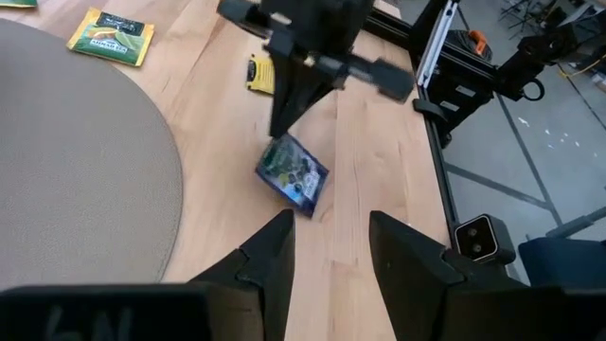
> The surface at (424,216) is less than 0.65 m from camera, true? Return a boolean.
true
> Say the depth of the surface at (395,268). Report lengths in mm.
81
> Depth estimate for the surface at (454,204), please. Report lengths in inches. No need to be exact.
15
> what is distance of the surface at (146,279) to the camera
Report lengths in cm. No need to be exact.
22
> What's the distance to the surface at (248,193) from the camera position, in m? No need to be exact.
0.29
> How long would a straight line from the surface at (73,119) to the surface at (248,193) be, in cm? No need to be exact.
16
